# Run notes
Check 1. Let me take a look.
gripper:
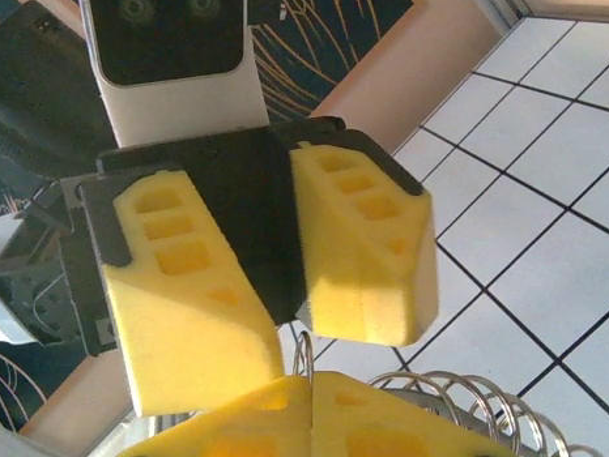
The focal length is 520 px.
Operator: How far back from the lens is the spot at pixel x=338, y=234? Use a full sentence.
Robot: Seen from the camera, the spot at pixel x=338, y=234 lies at a depth of 12.3 cm.
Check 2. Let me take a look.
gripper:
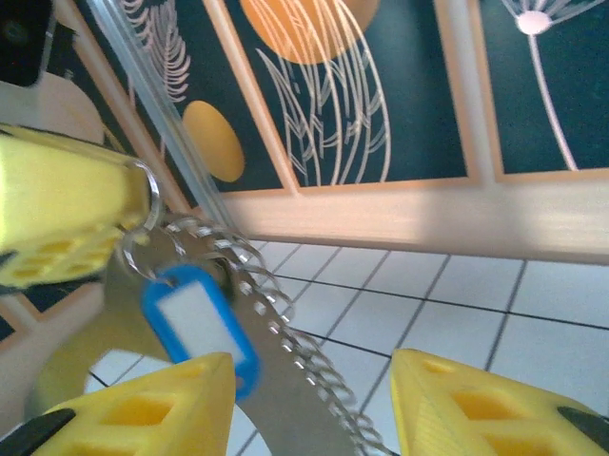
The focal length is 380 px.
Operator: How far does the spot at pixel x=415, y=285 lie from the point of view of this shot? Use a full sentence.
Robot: Seen from the camera, the spot at pixel x=415, y=285 lies at a depth of 52.6 cm.
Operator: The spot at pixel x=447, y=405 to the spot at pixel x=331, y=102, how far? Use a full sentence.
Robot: From the spot at pixel x=447, y=405 to the spot at pixel x=331, y=102 it is 54.1 cm.
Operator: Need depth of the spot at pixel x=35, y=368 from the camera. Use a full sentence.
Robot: From the lens, the spot at pixel x=35, y=368 is about 64.3 cm away.
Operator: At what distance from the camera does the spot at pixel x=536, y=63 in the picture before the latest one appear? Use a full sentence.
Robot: The spot at pixel x=536, y=63 in the picture before the latest one is at a depth of 60.5 cm.
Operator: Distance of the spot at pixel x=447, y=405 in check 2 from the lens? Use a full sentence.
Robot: The spot at pixel x=447, y=405 in check 2 is at a depth of 6.4 cm.
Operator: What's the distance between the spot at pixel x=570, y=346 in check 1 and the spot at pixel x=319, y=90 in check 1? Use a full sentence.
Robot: A string stretched from the spot at pixel x=570, y=346 in check 1 to the spot at pixel x=319, y=90 in check 1 would measure 47.8 cm.
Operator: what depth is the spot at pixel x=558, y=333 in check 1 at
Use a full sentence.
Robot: As far as I can tell, the spot at pixel x=558, y=333 in check 1 is 38.8 cm from the camera.
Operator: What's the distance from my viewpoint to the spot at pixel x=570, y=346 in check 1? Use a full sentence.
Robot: Relative to the camera, the spot at pixel x=570, y=346 in check 1 sits at a depth of 37.6 cm.
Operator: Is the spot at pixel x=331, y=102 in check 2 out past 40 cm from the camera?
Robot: yes
